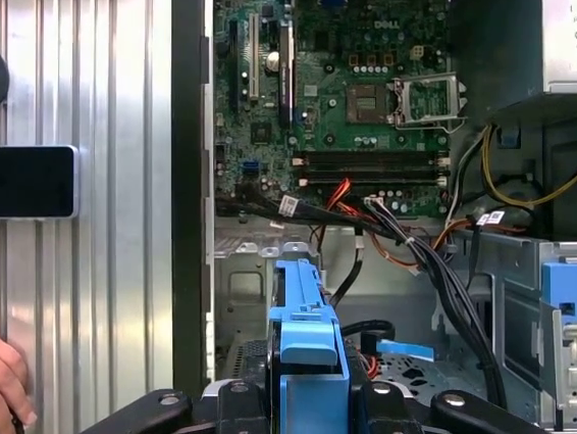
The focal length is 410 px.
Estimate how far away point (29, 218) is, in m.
0.428
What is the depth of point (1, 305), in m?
0.436
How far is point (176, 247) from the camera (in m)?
0.263
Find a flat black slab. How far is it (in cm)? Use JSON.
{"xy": [13, 183], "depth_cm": 42.8}
